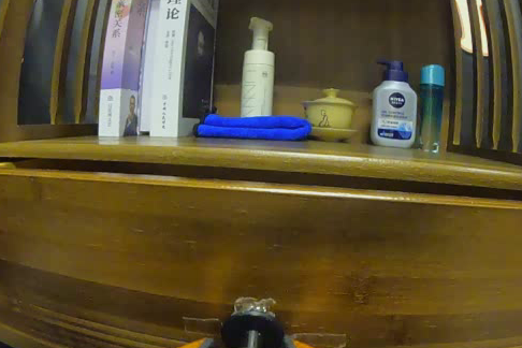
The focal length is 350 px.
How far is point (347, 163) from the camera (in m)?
0.223
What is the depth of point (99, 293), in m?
0.166
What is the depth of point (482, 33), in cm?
36.6
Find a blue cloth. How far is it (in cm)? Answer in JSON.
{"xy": [278, 129], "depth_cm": 40.1}
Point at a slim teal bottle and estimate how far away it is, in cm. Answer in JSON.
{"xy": [432, 75], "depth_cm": 41.3}
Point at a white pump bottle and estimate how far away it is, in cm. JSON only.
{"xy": [260, 59], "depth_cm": 43.6}
